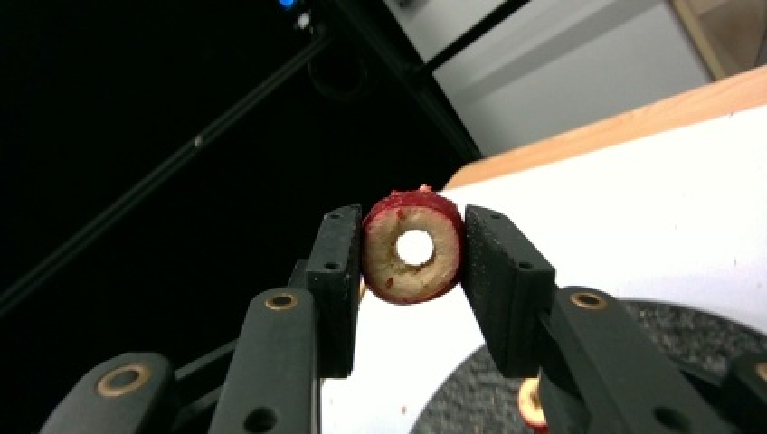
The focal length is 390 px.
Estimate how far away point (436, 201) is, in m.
0.11
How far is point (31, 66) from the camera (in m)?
1.09
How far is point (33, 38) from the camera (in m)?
1.10
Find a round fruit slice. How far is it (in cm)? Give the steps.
Location: (411, 212)
Endpoints: (412, 190), (412, 302)
Size in pixels = 302 - 190 = 112 px
Real size: about 3.1 cm
Distance = focal length * real size / size in pixels = 390 * 3.1 / 112 = 10.8 cm
